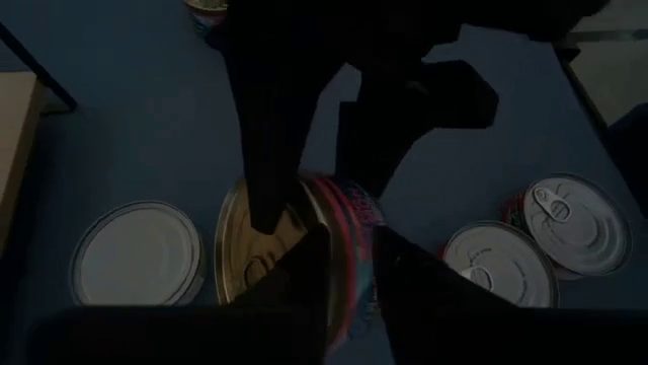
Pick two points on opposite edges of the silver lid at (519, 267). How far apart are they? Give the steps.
True size ~ 7.9 cm
Endpoints: (454, 235), (556, 286)
Size in the image = sqrt((556 - 454)**2 + (286 - 235)**2) = 114 px
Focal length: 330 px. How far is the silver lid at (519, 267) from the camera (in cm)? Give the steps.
Distance = focal length * true size / size in the image = 330 * 7.9 / 114 = 22.9 cm
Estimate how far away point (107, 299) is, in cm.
21.2
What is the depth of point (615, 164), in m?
0.322
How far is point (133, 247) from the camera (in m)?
0.227
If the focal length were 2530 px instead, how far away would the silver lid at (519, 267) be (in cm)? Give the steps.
Distance = focal length * true size / size in the image = 2530 * 7.9 / 114 = 175.3 cm
